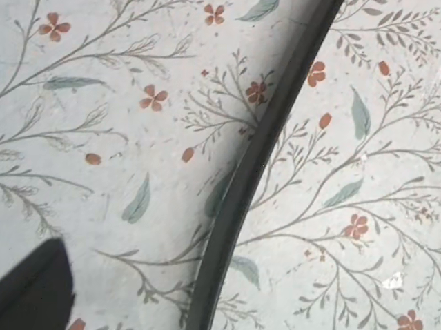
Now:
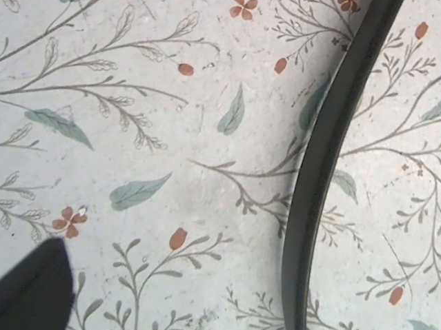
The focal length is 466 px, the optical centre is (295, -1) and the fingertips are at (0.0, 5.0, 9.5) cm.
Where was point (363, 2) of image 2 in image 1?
[269, 94]
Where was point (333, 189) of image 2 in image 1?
[234, 275]
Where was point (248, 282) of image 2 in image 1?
out of view
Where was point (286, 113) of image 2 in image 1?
[192, 201]
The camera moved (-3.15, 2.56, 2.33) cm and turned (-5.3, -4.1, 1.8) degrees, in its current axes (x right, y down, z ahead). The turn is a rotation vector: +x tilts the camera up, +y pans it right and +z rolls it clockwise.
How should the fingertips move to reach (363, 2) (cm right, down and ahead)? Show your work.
Match in image 1: (269, 94)
Lens distortion: small
Corrected for the turn = (269, 94) rotated by (5.3, 4.1, -1.8) degrees = (305, 50)
Shift in x = 305 - 363 = -58 px
Pixels from centre = 305 - 295 = 10 px
Depth = (focal length * move right - pixels from centre * move ahead) / shift = (466 * (-3.15) - 10 * 2.33) / (-58) = (-1467.9 - 23.3) / (-58) = -1491.2 / (-58) = 25.7 cm
Right of the camera = (x - centre x) * depth / focal length = (363 - 295) * 25.7 / 466 = 3.8 cm
Down from the camera = (y - centre y) * depth / focal length = (2 - (-1)) * 25.7 / 466 = 0.2 cm
Offset = (right, down, depth) - fingertips = (3.8, 0.2, 25.7) - (0.0, 5.0, 9.5) = (3.8, -4.8, 16.2) cm
Between the fingers? no
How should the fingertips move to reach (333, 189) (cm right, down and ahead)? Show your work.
Match in image 1: (234, 275)
Lens distortion: small
Corrected for the turn = (234, 275) rotated by (5.3, 4.1, -1.8) degrees = (277, 219)
Shift in x = 277 - 333 = -56 px
Pixels from centre = 277 - 295 = -18 px
Depth = (focal length * move right - pixels from centre * move ahead) / shift = (466 * (-3.15) - (-18) * 2.33) / (-56) = (-1467.9 - (-41.94)) / (-56) = -1425.96 / (-56) = 25.5 cm
Right of the camera: about 2.1 cm
Down from the camera: about 9.8 cm
Offset = (right, down, depth) - fingertips = (2.1, 9.8, 25.5) - (0.0, 5.0, 9.5) = (2.1, 4.8, 16.0) cm
Between the fingers? no
